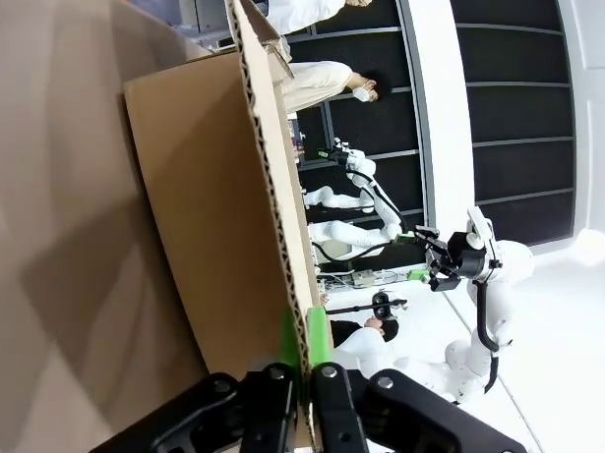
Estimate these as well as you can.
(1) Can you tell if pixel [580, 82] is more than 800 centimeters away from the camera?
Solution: no
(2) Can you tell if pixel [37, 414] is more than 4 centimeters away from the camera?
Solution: yes
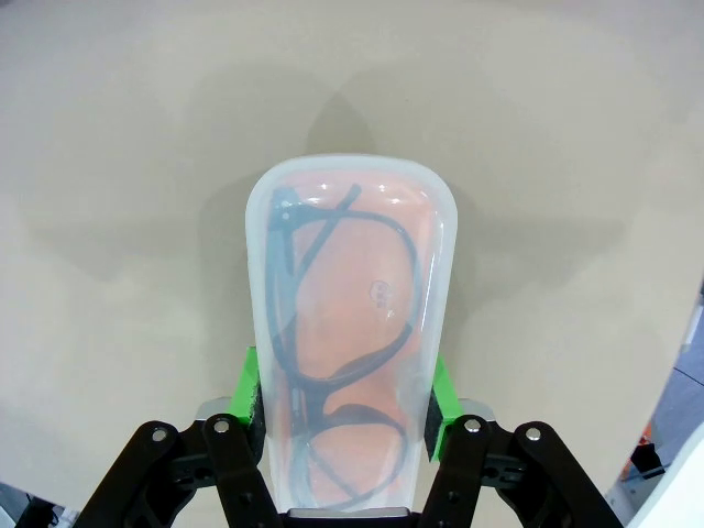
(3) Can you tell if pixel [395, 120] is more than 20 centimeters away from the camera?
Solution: no
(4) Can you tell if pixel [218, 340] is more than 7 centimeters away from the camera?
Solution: yes
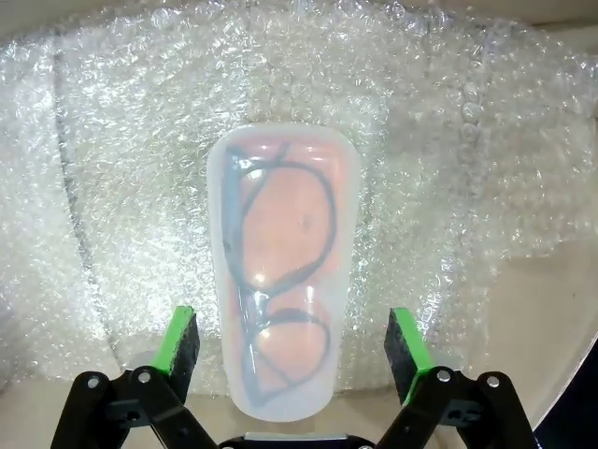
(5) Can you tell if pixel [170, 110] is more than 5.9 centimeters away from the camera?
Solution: yes
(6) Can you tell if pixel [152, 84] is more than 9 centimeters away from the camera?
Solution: yes
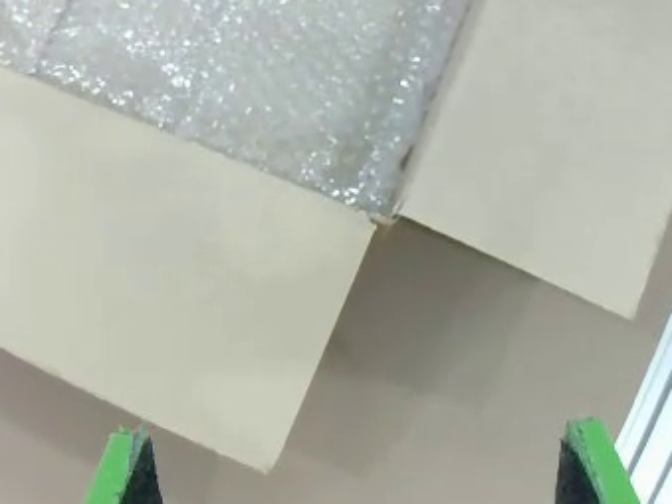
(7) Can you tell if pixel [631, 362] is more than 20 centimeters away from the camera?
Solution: yes
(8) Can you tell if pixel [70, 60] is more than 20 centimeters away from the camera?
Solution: yes
